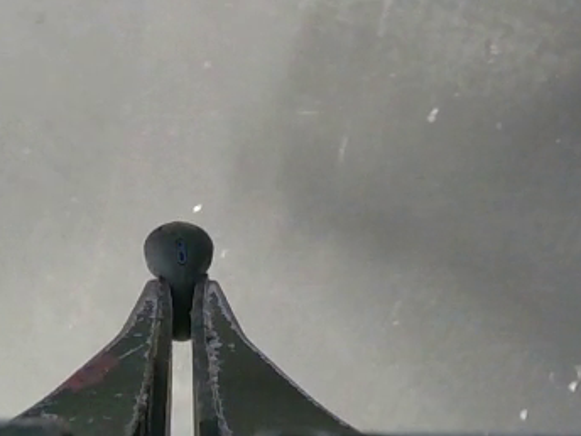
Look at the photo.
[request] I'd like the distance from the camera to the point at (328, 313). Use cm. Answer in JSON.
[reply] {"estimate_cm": 18.4}
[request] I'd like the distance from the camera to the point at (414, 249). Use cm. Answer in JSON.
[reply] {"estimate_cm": 16.4}
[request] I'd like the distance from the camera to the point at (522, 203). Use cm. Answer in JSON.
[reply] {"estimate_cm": 14.7}
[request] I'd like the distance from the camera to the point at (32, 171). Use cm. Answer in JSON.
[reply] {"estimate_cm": 24.0}
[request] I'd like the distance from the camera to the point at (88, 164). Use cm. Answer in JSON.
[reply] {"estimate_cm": 22.1}
